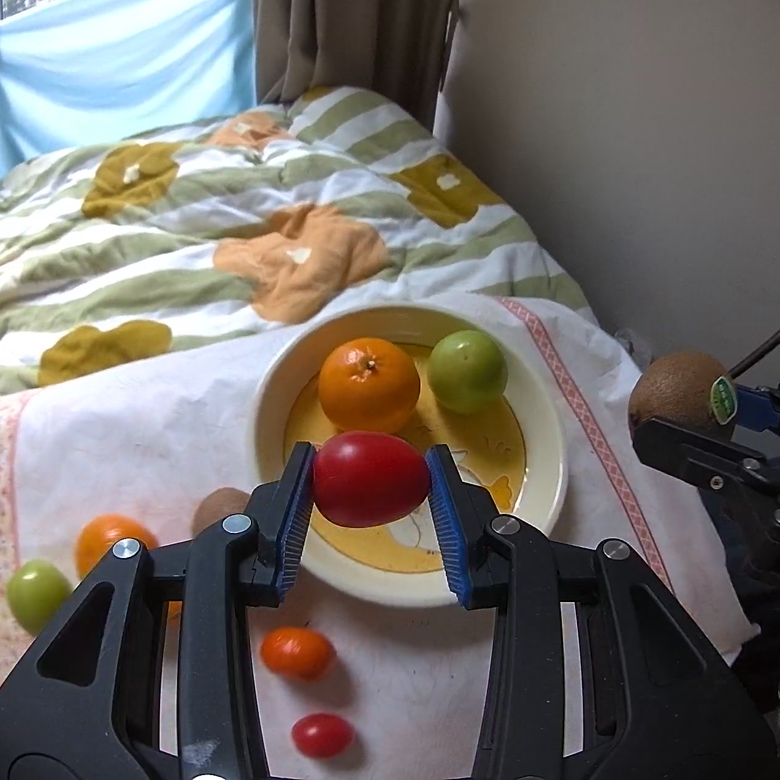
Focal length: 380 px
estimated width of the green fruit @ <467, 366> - 5.0 cm
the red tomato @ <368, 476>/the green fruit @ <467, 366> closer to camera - the red tomato
